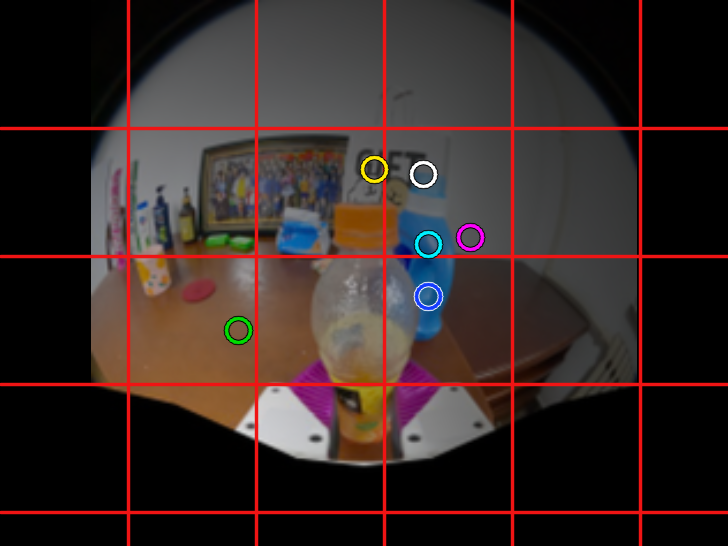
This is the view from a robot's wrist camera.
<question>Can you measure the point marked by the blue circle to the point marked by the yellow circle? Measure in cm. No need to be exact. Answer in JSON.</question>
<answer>{"answer_cm": 34}</answer>
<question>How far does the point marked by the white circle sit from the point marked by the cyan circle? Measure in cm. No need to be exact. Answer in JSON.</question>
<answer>{"answer_cm": 11}</answer>
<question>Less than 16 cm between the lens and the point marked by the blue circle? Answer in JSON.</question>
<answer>{"answer": false}</answer>
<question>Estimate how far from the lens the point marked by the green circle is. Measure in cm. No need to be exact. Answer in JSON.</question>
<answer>{"answer_cm": 29}</answer>
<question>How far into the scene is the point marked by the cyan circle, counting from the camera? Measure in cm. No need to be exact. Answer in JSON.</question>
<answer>{"answer_cm": 27}</answer>
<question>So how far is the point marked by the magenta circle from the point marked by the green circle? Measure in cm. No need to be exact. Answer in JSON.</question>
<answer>{"answer_cm": 97}</answer>
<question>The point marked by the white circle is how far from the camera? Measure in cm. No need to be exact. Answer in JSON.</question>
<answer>{"answer_cm": 28}</answer>
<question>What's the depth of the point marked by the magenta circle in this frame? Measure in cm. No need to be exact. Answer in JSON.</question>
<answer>{"answer_cm": 91}</answer>
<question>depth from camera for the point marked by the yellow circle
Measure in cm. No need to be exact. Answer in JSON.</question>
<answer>{"answer_cm": 48}</answer>
